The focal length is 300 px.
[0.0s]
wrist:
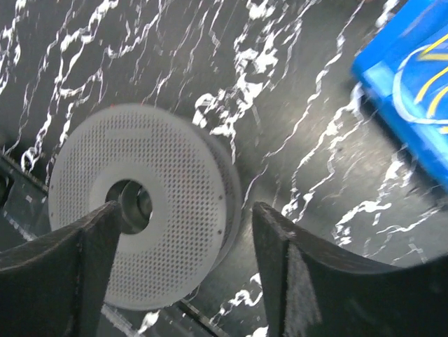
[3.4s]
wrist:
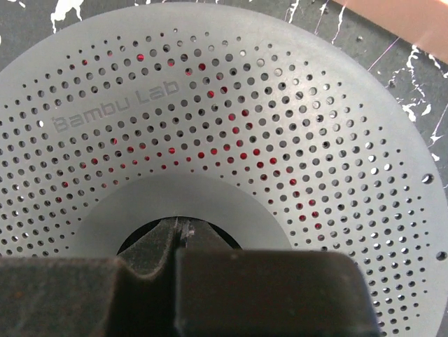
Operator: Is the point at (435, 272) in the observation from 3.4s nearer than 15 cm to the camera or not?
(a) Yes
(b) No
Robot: (a) Yes
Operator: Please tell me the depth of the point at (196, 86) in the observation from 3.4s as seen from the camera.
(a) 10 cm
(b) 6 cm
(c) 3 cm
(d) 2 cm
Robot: (a) 10 cm
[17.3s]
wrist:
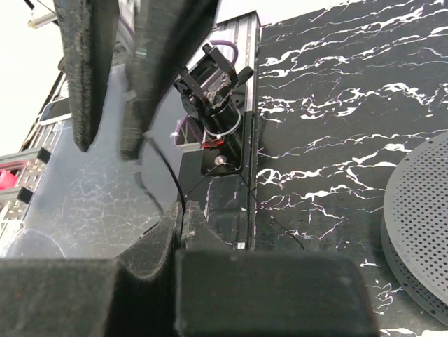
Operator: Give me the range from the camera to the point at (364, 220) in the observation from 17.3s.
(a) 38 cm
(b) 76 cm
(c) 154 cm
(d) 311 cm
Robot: (a) 38 cm
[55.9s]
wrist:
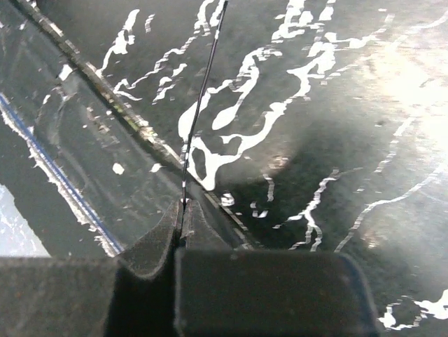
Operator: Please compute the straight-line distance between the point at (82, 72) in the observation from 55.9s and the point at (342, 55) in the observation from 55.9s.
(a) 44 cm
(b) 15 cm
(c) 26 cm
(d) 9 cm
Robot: (b) 15 cm
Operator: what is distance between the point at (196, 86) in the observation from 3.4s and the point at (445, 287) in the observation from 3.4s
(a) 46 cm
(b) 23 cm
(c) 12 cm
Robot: (c) 12 cm
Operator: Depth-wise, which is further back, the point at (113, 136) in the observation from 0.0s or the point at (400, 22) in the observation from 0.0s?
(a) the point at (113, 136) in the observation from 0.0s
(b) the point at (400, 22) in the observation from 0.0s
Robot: (a) the point at (113, 136) in the observation from 0.0s
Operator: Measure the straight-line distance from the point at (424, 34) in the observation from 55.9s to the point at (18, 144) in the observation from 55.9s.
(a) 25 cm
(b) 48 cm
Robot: (a) 25 cm
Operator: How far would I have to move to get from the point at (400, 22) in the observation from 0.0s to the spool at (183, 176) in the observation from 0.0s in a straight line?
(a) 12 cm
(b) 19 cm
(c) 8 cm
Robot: (b) 19 cm
